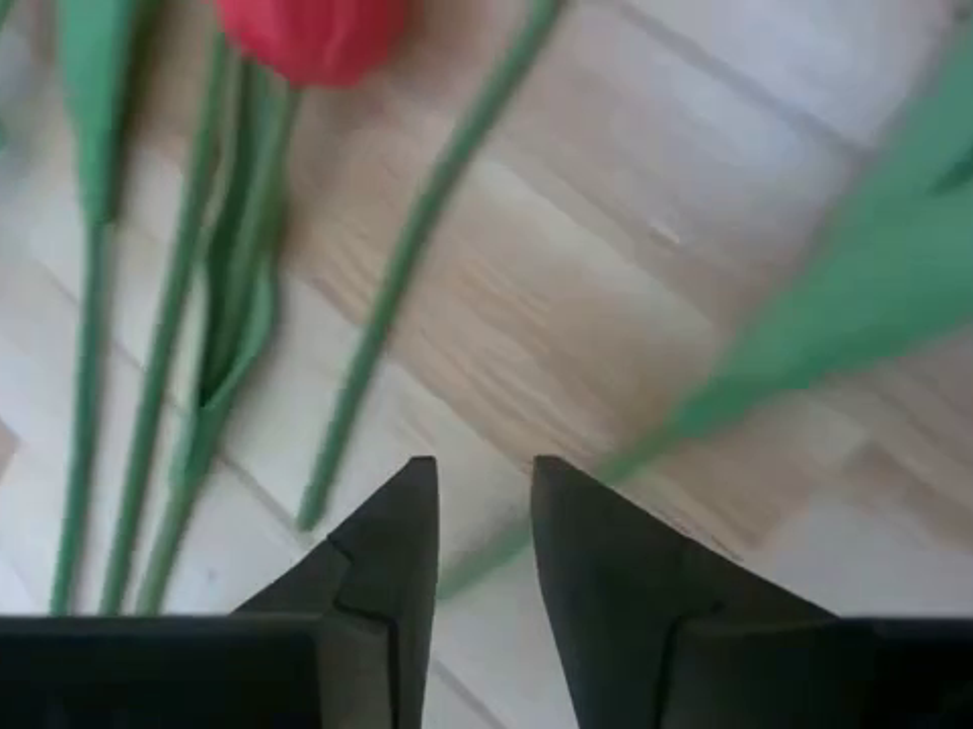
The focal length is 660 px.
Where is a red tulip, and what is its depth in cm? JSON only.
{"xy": [323, 41], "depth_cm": 11.2}
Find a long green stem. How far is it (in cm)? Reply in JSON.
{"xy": [507, 77], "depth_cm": 12.4}
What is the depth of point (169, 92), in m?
0.15
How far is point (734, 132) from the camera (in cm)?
11.1
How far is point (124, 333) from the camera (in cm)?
16.2
